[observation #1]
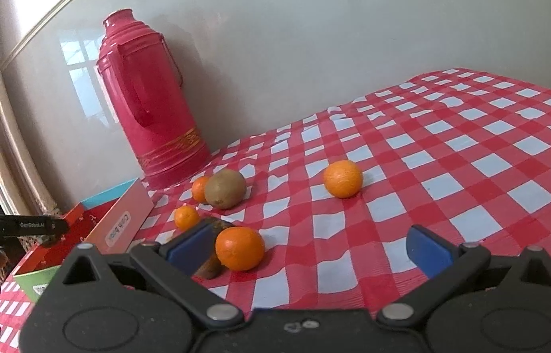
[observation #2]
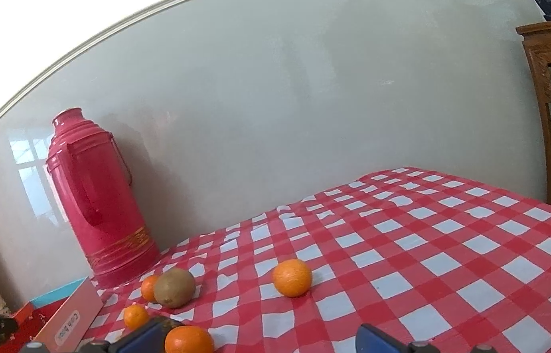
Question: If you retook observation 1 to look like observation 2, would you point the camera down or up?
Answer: Up

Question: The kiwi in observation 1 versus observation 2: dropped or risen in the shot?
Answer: Risen

